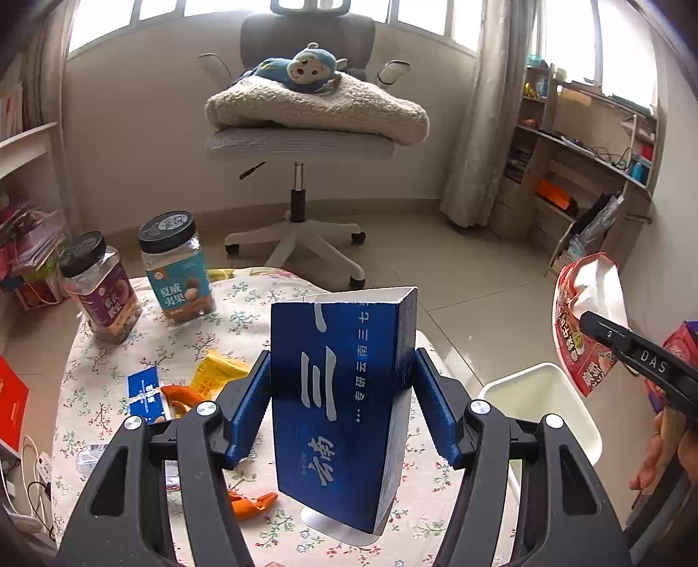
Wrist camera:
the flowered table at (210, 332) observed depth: 14.8in
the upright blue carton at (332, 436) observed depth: 3.6in
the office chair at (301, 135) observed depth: 20.8in
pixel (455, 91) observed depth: 43.5in
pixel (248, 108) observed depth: 18.8in
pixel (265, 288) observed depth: 18.3in
